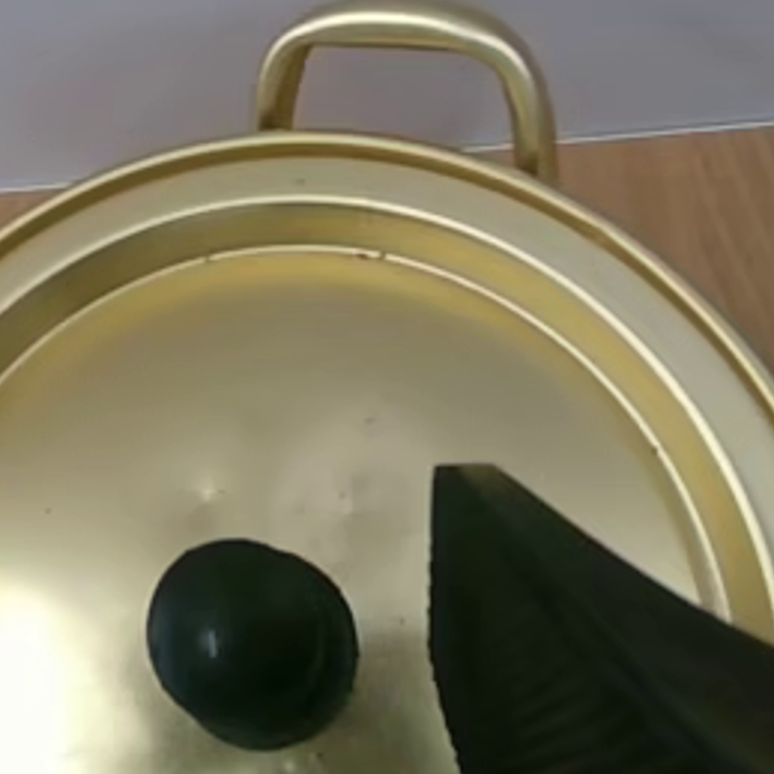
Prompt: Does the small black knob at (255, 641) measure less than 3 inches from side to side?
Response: yes

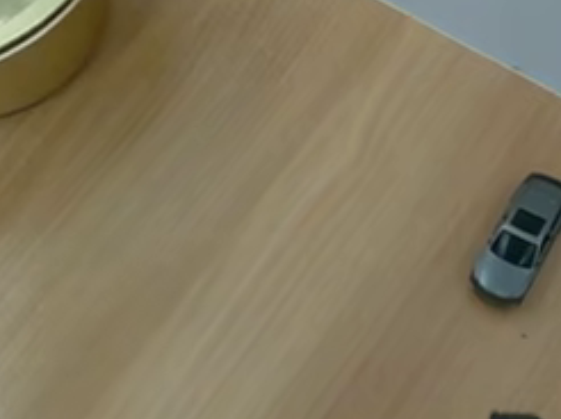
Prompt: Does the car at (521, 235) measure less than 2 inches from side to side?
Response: yes

